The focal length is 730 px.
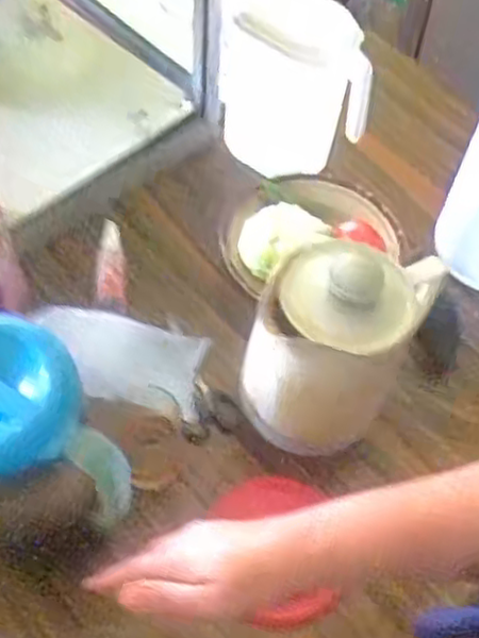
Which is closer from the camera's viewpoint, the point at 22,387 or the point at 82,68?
the point at 22,387

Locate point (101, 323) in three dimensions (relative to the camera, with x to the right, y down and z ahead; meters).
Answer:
(-0.137, 0.010, 0.744)

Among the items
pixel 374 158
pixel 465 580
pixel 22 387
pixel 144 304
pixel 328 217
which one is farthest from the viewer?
pixel 374 158

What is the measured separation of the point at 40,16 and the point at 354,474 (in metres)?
0.71

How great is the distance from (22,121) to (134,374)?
0.37 meters

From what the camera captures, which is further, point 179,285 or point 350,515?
point 179,285

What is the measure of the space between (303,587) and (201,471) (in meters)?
0.31

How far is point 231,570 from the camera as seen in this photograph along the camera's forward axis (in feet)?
1.30

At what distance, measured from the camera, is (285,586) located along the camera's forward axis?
0.39m

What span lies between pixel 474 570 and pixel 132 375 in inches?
17.02

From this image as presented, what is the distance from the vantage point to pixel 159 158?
2.977 ft

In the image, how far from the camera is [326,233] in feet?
2.71

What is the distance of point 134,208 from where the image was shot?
88.0 cm

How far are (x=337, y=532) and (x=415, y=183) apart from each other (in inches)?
28.68

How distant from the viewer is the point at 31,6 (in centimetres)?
101.3

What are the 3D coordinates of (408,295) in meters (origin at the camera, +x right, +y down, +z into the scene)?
(0.139, -0.015, 0.621)

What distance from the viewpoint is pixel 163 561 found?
0.42 m

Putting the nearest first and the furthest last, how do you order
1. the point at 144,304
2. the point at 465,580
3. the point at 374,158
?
the point at 465,580 → the point at 144,304 → the point at 374,158

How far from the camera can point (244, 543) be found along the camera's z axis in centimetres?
40.8

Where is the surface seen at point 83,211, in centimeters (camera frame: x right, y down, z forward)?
(-17.2, -11.2, 85.6)

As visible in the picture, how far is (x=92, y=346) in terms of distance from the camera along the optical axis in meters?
0.73

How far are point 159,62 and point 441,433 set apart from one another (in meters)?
0.57

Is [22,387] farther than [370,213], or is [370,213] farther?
[370,213]
